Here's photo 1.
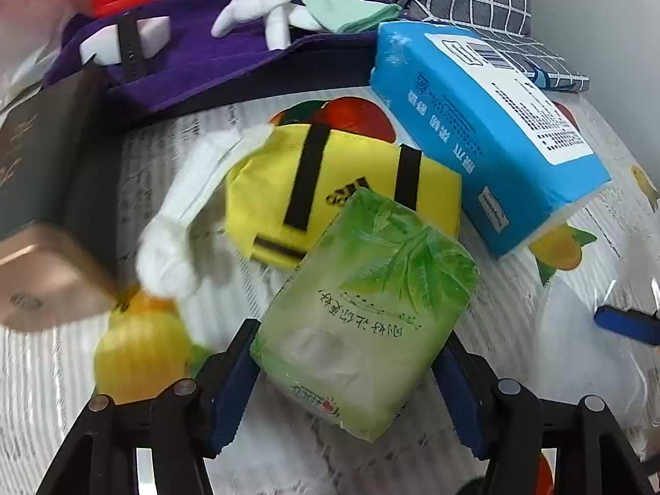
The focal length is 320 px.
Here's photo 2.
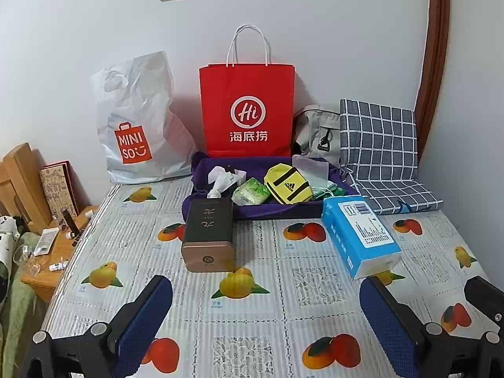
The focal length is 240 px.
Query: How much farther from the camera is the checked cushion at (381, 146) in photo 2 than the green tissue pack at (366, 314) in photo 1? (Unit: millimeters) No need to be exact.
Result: 481 millimeters.
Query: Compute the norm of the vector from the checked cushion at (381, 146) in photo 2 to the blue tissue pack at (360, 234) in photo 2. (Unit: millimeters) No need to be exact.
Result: 329 millimeters.
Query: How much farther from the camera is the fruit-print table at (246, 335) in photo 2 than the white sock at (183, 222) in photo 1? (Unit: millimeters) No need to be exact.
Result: 177 millimeters.
